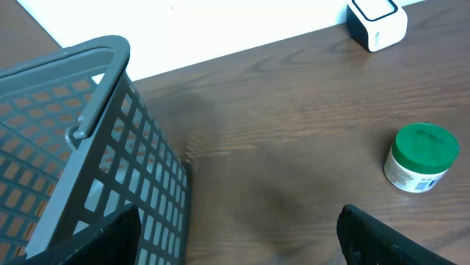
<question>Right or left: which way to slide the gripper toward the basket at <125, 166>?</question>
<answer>Left, judging by the image.</answer>
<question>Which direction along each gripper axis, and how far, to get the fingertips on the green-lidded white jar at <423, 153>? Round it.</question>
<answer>It's 0.23 m to the right, 0.08 m down and 0.18 m forward in the gripper's frame.</answer>
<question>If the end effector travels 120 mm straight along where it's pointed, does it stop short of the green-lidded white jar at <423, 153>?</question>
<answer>Yes</answer>
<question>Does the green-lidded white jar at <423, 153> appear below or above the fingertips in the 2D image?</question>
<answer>The green-lidded white jar at <423, 153> appears above the fingertips in the 2D image.</answer>
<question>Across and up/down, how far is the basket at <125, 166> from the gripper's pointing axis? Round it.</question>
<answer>The sideways and vertical offset from the gripper's axis to the basket at <125, 166> is 0.12 m to the left and 0.08 m down.</answer>
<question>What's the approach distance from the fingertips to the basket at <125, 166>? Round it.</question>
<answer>Estimated 0.15 m.</answer>
